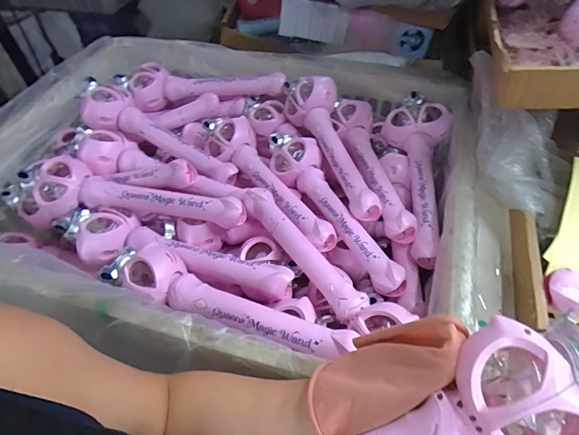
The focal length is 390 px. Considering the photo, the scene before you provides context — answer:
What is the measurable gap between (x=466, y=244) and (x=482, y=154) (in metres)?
0.156

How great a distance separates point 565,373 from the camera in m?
0.244

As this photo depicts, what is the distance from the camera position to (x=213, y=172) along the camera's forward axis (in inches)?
27.20

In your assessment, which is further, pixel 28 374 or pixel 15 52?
pixel 15 52

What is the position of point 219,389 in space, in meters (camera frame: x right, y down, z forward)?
(-0.067, 0.166, 0.375)

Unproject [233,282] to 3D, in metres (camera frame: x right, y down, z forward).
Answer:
(-0.082, 0.096, 0.573)

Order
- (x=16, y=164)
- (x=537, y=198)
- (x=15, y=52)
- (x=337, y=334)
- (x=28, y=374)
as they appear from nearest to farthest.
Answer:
(x=28, y=374) < (x=337, y=334) < (x=537, y=198) < (x=16, y=164) < (x=15, y=52)

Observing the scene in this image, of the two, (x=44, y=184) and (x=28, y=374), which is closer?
(x=28, y=374)

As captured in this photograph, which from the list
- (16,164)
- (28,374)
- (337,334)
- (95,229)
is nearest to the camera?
(28,374)

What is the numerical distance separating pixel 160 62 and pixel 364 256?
0.599 m

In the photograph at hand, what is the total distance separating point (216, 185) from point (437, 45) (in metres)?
0.593

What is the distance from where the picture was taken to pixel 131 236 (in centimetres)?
58.4

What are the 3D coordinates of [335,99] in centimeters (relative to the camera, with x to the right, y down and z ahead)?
(9.1, -23.5, 77.0)

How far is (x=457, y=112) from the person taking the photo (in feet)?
2.318

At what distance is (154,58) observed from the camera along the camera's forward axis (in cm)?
81.3

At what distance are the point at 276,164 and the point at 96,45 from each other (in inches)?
19.62

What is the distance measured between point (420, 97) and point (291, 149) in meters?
0.281

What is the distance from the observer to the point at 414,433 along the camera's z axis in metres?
0.277

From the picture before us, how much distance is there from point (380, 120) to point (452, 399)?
0.664 meters

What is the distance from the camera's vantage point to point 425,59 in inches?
34.37

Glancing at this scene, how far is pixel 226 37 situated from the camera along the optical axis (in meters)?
0.960

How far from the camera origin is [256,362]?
1.398 ft

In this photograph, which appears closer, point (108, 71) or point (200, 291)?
point (200, 291)
